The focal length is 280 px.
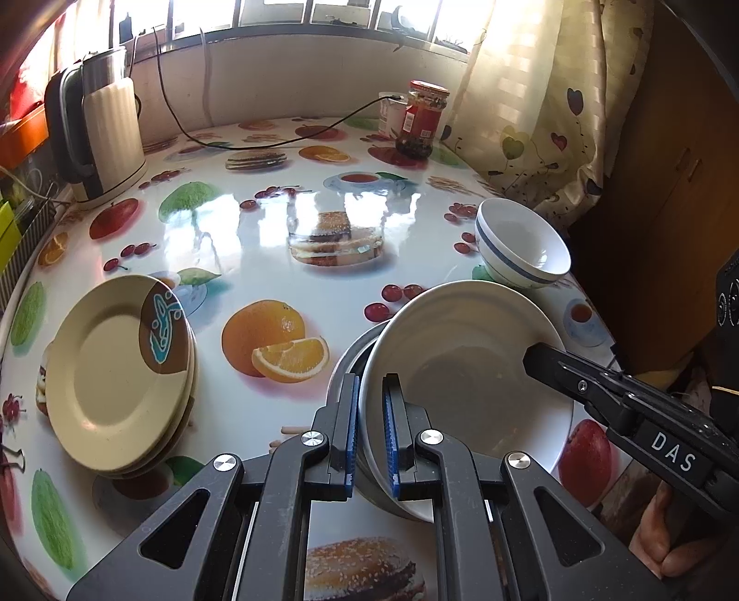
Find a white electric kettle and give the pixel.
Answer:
[104, 138]

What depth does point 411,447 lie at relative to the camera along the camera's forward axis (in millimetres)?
75

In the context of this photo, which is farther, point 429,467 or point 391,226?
point 391,226

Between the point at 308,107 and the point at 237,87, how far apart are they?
16.6 cm

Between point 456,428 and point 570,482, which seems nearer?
point 456,428

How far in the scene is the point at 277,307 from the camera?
216mm

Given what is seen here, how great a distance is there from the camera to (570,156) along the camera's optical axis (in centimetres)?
48.3

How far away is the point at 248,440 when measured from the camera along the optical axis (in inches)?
6.08

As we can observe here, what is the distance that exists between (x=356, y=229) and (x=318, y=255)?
0.057 meters

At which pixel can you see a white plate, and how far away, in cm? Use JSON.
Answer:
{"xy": [467, 364], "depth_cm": 14.5}

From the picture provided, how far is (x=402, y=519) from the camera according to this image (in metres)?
0.140

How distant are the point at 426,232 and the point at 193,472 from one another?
309mm

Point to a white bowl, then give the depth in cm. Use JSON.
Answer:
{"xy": [522, 244], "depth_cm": 27.7}

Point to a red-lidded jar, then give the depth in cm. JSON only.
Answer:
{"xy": [423, 120], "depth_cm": 37.3}

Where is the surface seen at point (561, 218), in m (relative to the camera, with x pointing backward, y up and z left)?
(-0.506, 0.207, -0.439)

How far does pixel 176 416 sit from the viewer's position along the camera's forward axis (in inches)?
5.11

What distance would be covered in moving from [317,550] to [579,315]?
35.3 centimetres

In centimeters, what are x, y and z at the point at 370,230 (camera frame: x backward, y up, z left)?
(-28.9, 8.3, -0.3)

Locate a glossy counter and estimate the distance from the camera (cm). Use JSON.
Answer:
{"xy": [287, 258], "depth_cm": 24.7}

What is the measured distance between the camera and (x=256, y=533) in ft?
0.139

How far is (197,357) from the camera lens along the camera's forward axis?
0.178m

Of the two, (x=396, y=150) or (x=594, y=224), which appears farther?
(x=594, y=224)
